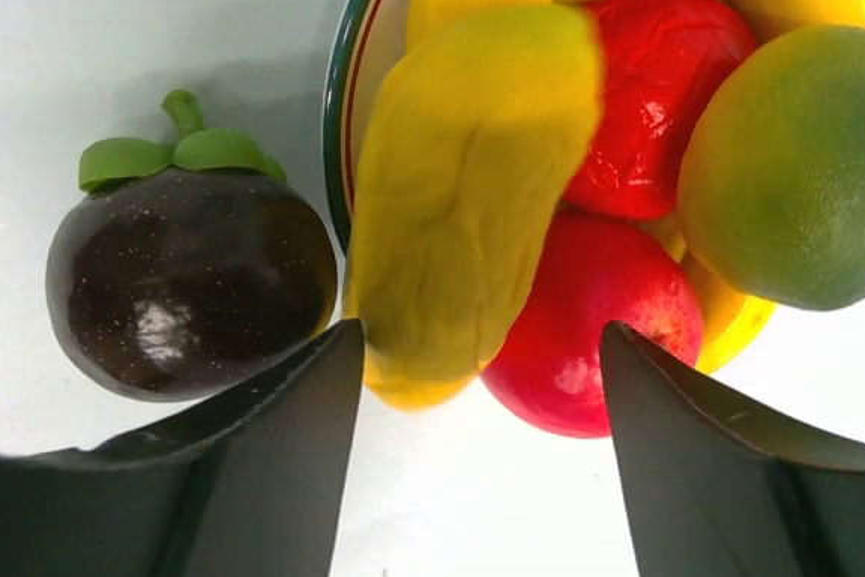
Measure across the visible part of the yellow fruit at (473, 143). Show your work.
Real span: about 10.2 cm
Edges: (373, 389), (531, 3)
Span in pixels = sqrt((531 - 373)^2 + (389 - 3)^2) = 417 px
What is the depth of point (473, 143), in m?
0.12
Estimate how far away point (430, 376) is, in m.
0.15
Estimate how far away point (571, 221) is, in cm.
19.0
